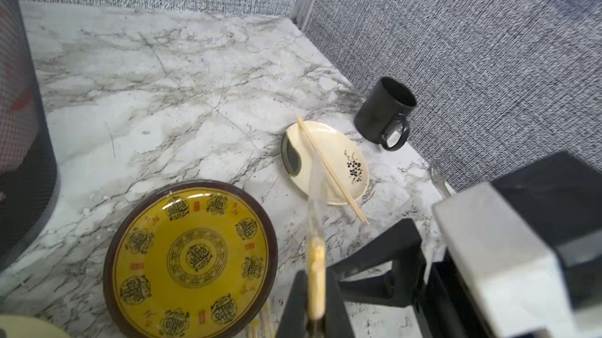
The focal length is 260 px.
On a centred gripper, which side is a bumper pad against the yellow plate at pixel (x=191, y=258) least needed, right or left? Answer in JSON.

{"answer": "right"}

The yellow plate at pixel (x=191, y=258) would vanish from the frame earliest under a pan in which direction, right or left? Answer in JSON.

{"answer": "right"}

